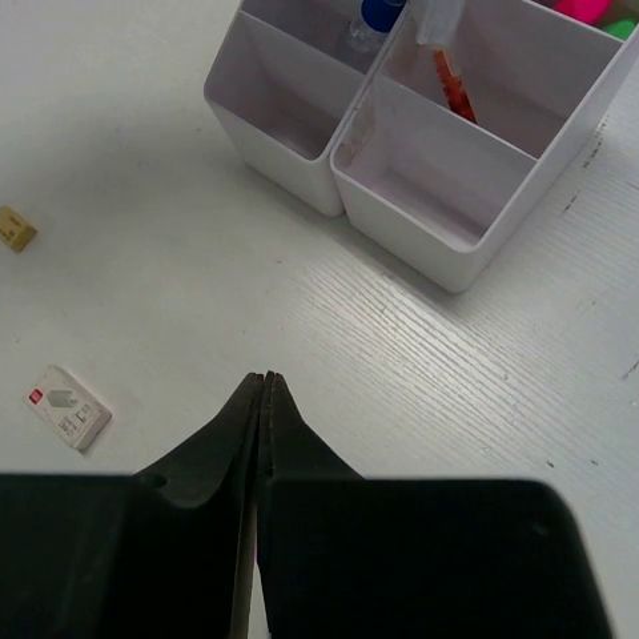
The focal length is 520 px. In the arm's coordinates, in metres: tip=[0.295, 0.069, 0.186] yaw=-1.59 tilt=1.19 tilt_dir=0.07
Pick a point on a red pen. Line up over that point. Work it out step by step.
Red pen: pixel (450, 80)
Going straight down, the gripper lands at: (342, 438)
Gap right in the picture ≈ 0.071 m
Gap up in the picture ≈ 0.170 m
Picture right, in the arm's axes = (cos(yaw), sin(yaw)) = (cos(-1.59), sin(-1.59)) = (-0.019, -1.000)
Picture up, in the arm's axes = (-sin(yaw), cos(yaw)) = (1.000, -0.019)
Move = gap right × picture right + gap up × picture up = 0.071 × (-0.019, -1.000) + 0.170 × (1.000, -0.019) = (0.169, -0.074) m
Goal = tip + move = (0.295, 0.069) + (0.169, -0.074) = (0.464, -0.005) m
Distance to move = √(0.169² + (-0.074)²) = 0.184 m
Lined up to begin with (within 0.02 m)? 0.184 ≥ 0.02, so no
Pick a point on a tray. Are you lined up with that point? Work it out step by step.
Tray: pixel (301, 180)
Going straight down, the gripper lands at: (342, 438)
Gap right in the picture ≈ -0.017 m
Gap up in the picture ≈ 0.152 m
Picture right, in the arm's axes = (cos(yaw), sin(yaw)) = (cos(-1.59), sin(-1.59)) = (-0.019, -1.000)
Picture up, in the arm's axes = (-sin(yaw), cos(yaw)) = (1.000, -0.019)
Move = gap right × picture right + gap up × picture up = -0.017 × (-0.019, -1.000) + 0.152 × (1.000, -0.019) = (0.152, 0.014) m
Goal = tip + move = (0.295, 0.069) + (0.152, 0.014) = (0.447, 0.083) m
Distance to move = √(0.152² + 0.014²) = 0.153 m
Lined up (within 0.02 m)? 0.153 ≥ 0.02, so no
